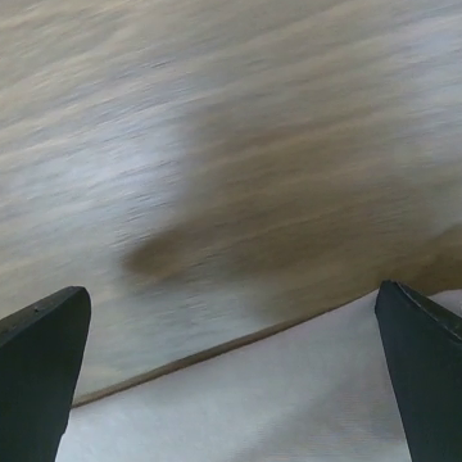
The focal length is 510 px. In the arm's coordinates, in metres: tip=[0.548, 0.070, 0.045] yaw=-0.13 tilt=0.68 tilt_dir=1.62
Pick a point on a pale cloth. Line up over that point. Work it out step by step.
Pale cloth: pixel (271, 438)
Spot straight below the gripper: (238, 285)
Error right in the image ~ 0.010 m
Error up in the image ~ -0.055 m
Image right, in the arm's axes = (cos(yaw), sin(yaw)) = (cos(-0.13), sin(-0.13)) = (0.992, -0.130)
Image up, in the arm's axes = (-sin(yaw), cos(yaw)) = (0.130, 0.992)
Move = error right * image right + error up * image up = 0.010 * (0.992, -0.130) + (-0.055) * (0.130, 0.992) = (0.003, -0.056) m
Goal = tip + move = (0.548, 0.070) + (0.003, -0.056) = (0.551, 0.014) m
Distance to move = sqrt(0.003**2 + (-0.056)**2) = 0.056 m
Already lined up (within 0.02 m)? 0.056 >= 0.02, so no
